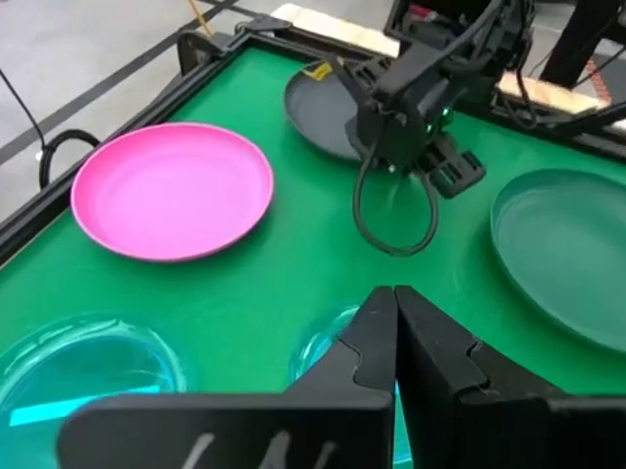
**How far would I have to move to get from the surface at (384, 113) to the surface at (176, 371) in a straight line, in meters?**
About 0.26 meters, straight-line.

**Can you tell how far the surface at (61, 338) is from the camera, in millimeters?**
Its depth is about 360 millimeters.

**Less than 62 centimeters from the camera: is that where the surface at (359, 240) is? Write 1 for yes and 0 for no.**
1

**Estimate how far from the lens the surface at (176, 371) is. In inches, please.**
The depth is 14 inches.

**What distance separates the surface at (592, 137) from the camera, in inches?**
24 inches, roughly.

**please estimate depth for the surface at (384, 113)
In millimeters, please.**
Roughly 310 millimeters from the viewpoint.

